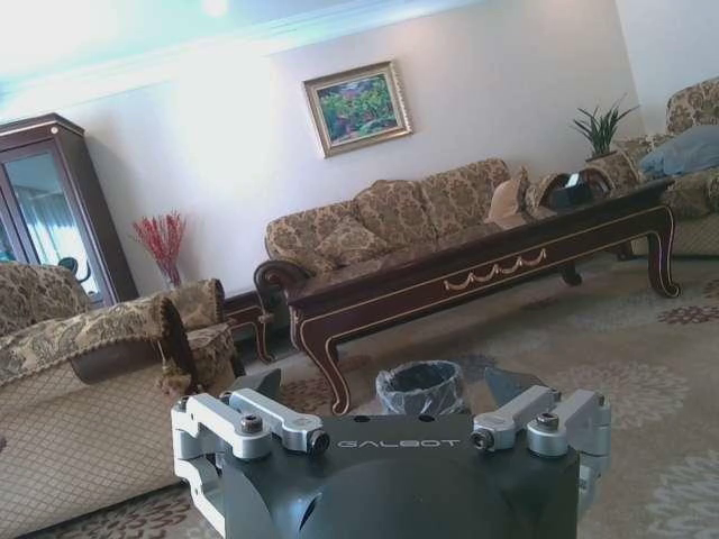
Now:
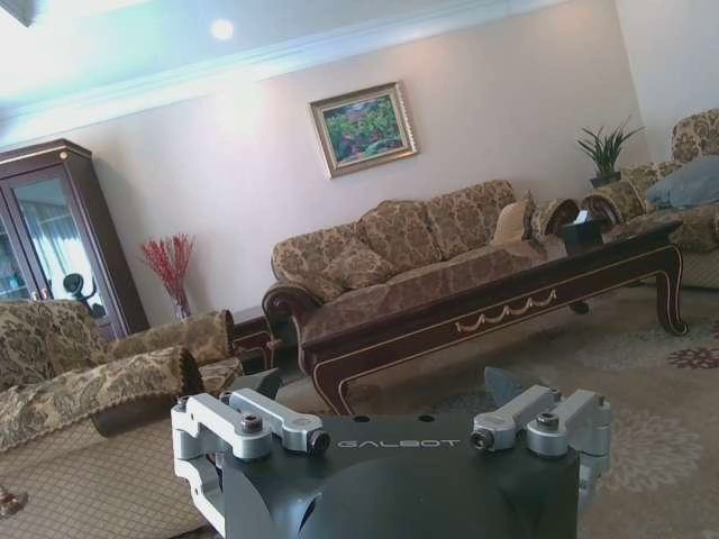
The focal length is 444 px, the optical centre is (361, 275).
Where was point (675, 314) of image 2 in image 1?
[667, 274]
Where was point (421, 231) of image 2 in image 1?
[415, 210]
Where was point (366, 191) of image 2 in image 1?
[361, 171]
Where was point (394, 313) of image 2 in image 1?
[382, 270]
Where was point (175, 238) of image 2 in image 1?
[168, 216]
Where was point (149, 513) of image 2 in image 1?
[131, 465]
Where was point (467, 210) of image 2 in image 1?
[462, 188]
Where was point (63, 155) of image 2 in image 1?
[54, 130]
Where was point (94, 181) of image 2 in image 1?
[87, 159]
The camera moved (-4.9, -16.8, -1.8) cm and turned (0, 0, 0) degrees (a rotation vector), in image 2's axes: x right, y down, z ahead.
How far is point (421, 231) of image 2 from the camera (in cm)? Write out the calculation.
In image 1: (415, 210)
Lens distortion: small
With the camera's turn undone = (415, 210) rotated by (0, 0, 0) degrees = (415, 210)
Shift in y = 210 - 231 = -21 px
Pixels from centre = 210 - 275 = -65 px
Depth = (focal length * move down - pixels from centre * move ahead) / shift = (444 * (-16.8) - (-65) * (-1.8)) / (-21) = (-7459.2 - 117) / (-21) = -7576.2 / (-21) = 360.8 cm
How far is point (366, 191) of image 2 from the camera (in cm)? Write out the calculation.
In image 1: (361, 171)
Lens distortion: small
With the camera's turn undone = (361, 171) rotated by (0, 0, 0) degrees = (361, 171)
Shift in y = 171 - 191 = -20 px
Pixels from centre = 171 - 275 = -104 px
Depth = (focal length * move down - pixels from centre * move ahead) / shift = (444 * (-16.8) - (-104) * (-1.8)) / (-20) = (-7459.2 - 187.2) / (-20) = -7646.4 / (-20) = 382.3 cm
